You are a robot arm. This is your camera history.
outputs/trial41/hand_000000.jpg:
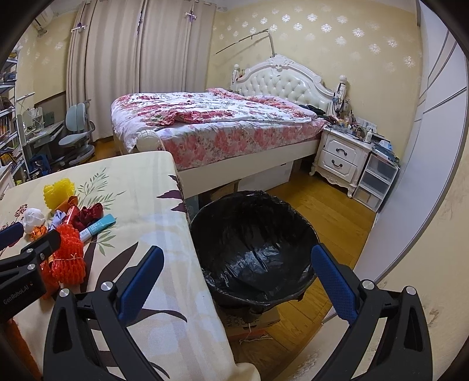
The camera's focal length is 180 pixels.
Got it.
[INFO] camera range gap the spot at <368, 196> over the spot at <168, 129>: 726 millimetres
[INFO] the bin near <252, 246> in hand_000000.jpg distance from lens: 446 millimetres
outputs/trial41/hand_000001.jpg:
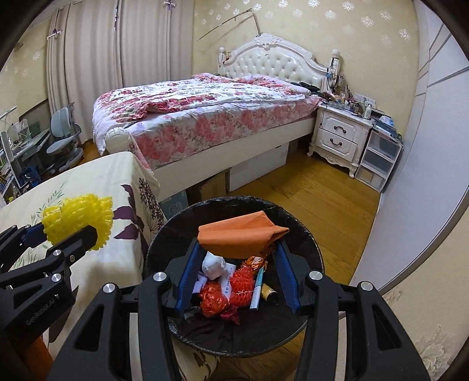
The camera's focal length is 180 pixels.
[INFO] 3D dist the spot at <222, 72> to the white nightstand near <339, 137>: 2114 millimetres
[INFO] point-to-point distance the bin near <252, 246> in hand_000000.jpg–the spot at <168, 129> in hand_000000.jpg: 588 millimetres
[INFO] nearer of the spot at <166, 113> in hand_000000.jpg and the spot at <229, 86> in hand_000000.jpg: The spot at <166, 113> in hand_000000.jpg
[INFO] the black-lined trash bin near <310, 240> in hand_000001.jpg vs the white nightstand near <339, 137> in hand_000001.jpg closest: The black-lined trash bin
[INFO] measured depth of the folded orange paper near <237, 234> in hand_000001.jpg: 109 millimetres
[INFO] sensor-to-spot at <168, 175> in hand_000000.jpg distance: 362 millimetres
